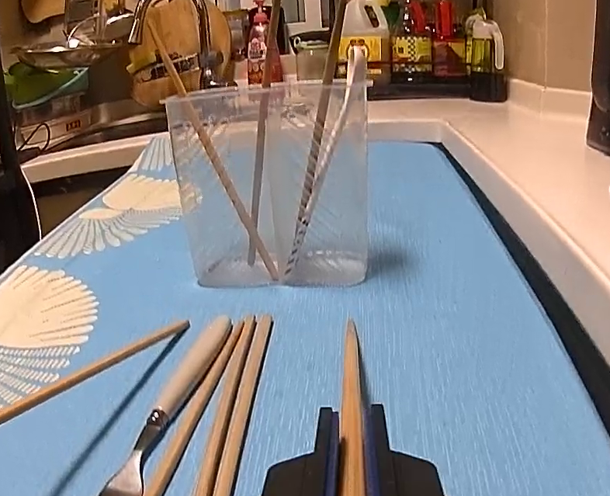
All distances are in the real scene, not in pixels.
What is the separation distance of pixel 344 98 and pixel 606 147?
42.5cm

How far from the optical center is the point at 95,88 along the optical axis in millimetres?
1296

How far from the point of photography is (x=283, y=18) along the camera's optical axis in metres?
1.304

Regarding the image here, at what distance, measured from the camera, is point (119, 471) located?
20.6cm

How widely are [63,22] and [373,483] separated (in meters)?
1.611

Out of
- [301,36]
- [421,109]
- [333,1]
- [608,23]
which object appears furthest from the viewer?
[301,36]

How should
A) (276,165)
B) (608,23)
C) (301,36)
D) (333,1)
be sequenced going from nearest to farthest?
(276,165), (608,23), (333,1), (301,36)

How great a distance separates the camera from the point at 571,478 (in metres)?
0.173

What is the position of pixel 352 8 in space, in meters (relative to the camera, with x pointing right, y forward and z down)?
(0.104, 1.069, -0.594)

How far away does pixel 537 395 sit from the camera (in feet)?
0.743

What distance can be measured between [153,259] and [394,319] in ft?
0.816

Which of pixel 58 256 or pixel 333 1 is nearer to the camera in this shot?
pixel 58 256

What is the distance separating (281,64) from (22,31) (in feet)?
2.919

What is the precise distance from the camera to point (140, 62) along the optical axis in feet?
3.545

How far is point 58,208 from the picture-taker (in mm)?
878

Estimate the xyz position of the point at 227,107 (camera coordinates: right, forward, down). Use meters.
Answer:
(-0.057, 0.333, -0.102)

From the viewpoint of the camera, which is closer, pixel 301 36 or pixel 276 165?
pixel 276 165

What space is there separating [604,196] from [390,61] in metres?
0.822

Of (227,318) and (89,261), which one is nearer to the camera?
(227,318)

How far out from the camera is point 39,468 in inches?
8.33

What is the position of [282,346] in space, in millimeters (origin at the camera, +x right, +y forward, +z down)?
(-15, 300, 63)

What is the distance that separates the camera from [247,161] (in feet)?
1.153

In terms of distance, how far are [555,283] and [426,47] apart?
93.8 centimetres
